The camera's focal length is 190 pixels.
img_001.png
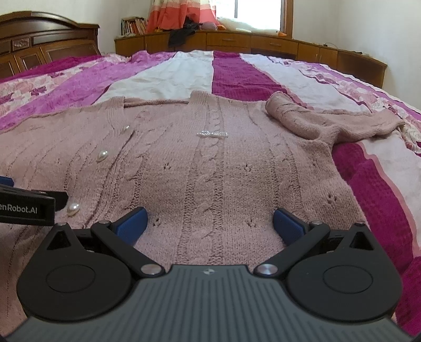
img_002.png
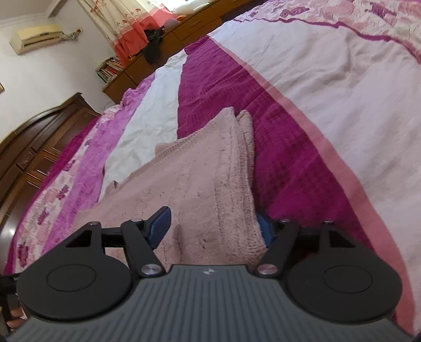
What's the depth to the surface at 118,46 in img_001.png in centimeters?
203.3
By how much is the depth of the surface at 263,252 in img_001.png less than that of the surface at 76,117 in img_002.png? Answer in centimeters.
143.5
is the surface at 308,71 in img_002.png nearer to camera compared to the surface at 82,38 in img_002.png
Yes.
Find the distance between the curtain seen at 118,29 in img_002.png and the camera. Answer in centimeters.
185.5
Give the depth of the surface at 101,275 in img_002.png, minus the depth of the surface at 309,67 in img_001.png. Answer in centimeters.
-93.0
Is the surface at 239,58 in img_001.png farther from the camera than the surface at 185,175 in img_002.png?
Yes.
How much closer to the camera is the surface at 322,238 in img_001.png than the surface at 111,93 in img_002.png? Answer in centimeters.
220.5
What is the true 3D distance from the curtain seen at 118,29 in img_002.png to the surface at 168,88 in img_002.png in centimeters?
210.4
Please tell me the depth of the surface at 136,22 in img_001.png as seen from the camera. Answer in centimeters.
202.8
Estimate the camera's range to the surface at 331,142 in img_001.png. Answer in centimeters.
17.7
